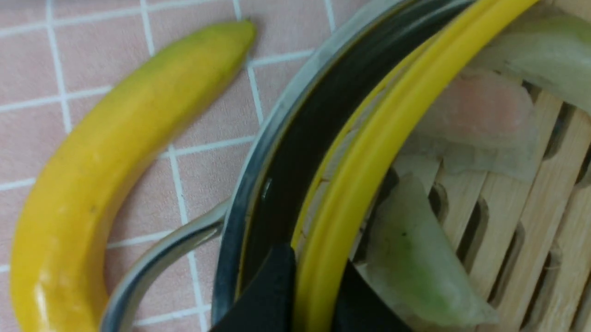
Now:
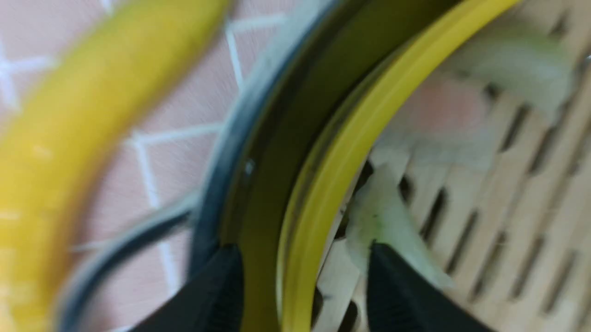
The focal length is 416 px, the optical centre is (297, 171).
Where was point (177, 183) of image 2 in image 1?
[202, 190]
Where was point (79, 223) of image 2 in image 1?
[117, 223]
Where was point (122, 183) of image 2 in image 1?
[155, 189]
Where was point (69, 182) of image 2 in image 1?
[116, 184]
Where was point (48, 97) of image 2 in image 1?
[105, 114]
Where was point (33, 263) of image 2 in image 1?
[81, 251]
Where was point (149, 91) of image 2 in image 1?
[185, 111]
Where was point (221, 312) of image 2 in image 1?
on the gripper
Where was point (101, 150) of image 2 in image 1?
[143, 158]
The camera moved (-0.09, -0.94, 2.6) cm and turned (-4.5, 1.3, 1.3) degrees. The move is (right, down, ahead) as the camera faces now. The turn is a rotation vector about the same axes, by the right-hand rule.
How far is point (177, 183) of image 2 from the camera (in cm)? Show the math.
Same point in image 1: (202, 190)
Lens distortion: small
Without the rotation = (202, 190) rotated by (4.5, -1.3, -1.3) degrees = (192, 160)
Parallax in y = 160 - 183 = -23 px
Pixels from centre = 160 - 171 = -11 px
Depth = (focal length * move down - pixels from centre * move ahead) / parallax = (416 * (-0.94) - (-11) * 2.6) / (-23) = (-391.04 - (-28.6)) / (-23) = -362.44 / (-23) = 15.8 cm
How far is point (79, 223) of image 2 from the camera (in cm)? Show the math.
Same point in image 1: (117, 223)
Lens distortion: small
Without the rotation = (117, 223) rotated by (4.5, -1.3, -1.3) degrees = (108, 195)
Parallax in x = 108 - 79 = 29 px
Pixels from centre = 108 - 297 = -189 px
Depth = (focal length * move right - pixels from centre * move ahead) / parallax = (416 * (-0.09) - (-189) * 2.6) / 29 = (-37.44 - (-491.4)) / 29 = 453.96 / 29 = 15.7 cm
